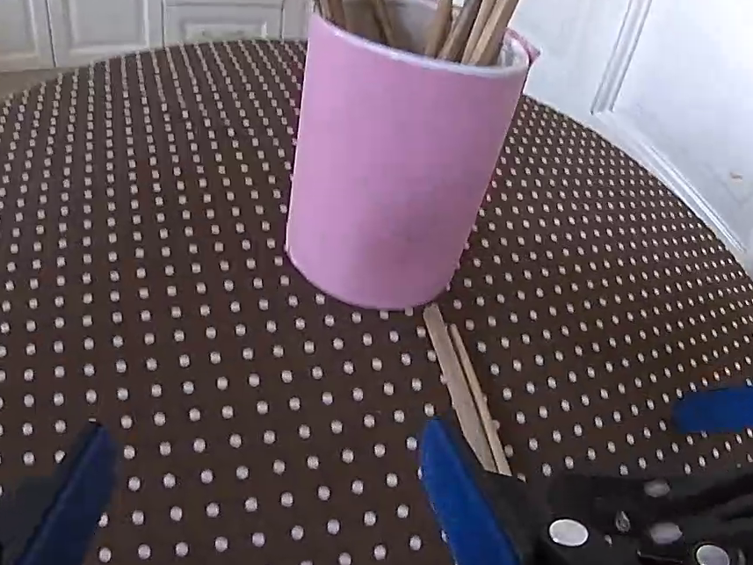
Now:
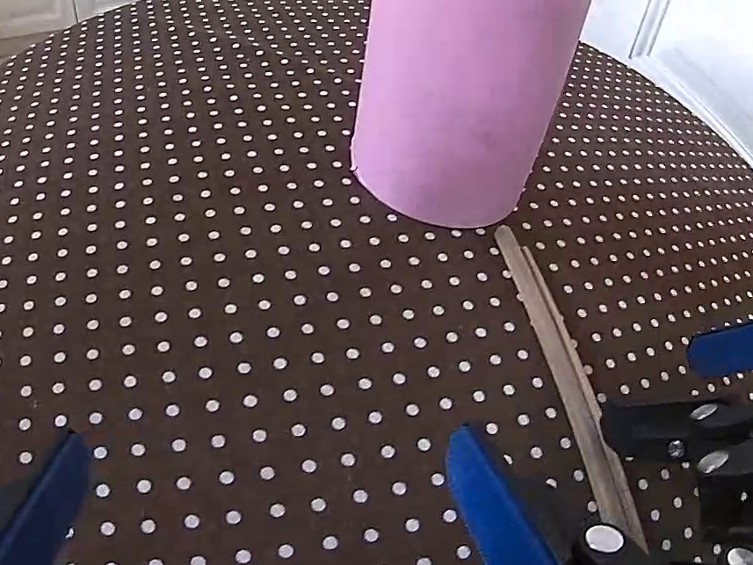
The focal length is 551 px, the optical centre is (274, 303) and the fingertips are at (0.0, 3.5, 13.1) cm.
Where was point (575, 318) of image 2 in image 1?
[500, 398]
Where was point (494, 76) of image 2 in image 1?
[419, 168]
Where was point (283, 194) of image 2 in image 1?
[215, 274]
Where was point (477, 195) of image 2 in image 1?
[403, 280]
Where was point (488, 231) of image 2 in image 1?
[416, 312]
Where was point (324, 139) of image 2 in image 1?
[261, 216]
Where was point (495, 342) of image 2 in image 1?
[413, 425]
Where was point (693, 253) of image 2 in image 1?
[635, 323]
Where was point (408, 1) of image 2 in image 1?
[334, 91]
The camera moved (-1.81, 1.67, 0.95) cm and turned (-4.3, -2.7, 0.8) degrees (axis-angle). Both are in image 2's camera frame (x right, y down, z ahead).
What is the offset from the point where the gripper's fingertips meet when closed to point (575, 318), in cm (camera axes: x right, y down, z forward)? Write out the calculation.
Same point in image 1: (500, 398)
Lens distortion: too large to triangulate
Depth by eye ≈ 20.1 cm
Right of the camera ≈ 12.3 cm
Down from the camera ≈ 0.6 cm
Offset = (right, down, depth) − fingertips = (12.3, 0.6, 20.1) − (0.0, 3.5, 13.1) = (12.3, -2.9, 7.0) cm
Between the fingers? no
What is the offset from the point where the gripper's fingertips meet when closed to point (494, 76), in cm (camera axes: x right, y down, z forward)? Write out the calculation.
Same point in image 1: (419, 168)
Lens distortion: too large to triangulate
Depth by eye ≈ 17.1 cm
Right of the camera ≈ 7.7 cm
Down from the camera ≈ -8.0 cm
Offset = (right, down, depth) − fingertips = (7.7, -8.0, 17.1) − (0.0, 3.5, 13.1) = (7.7, -11.5, 4.0) cm
Between the fingers? no
